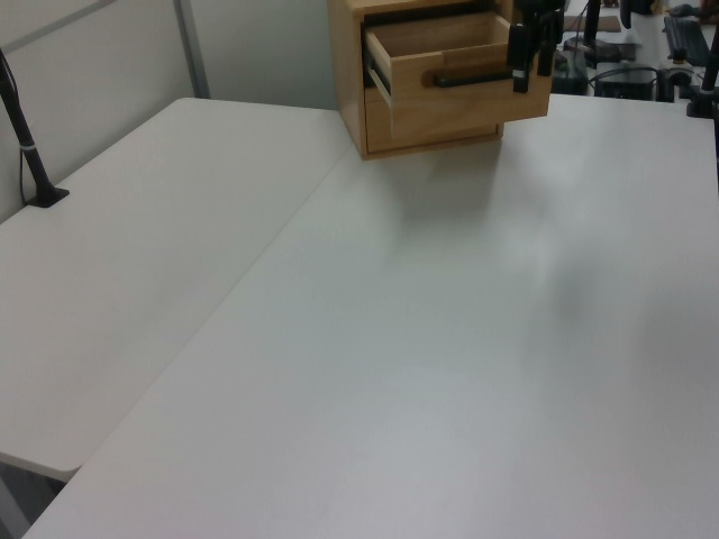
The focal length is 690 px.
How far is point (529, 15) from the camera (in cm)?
99.5
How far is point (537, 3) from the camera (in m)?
0.982
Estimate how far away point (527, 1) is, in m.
0.988
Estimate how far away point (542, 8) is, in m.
0.984
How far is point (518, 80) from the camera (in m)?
1.036
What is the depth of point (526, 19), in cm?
100.1
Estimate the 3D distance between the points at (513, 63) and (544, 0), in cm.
9.4
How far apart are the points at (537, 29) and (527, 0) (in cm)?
4.6
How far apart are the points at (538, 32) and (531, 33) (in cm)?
1.8
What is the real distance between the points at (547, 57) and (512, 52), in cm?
11.4
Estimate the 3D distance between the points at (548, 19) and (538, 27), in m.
0.036
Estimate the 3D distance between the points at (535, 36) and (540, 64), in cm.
9.8
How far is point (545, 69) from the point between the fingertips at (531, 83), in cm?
4.3
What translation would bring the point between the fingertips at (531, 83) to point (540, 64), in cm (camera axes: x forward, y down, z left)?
1.9, -3.6, -1.9
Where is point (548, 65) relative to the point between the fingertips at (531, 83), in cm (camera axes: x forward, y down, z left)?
1.3, -3.2, -3.0
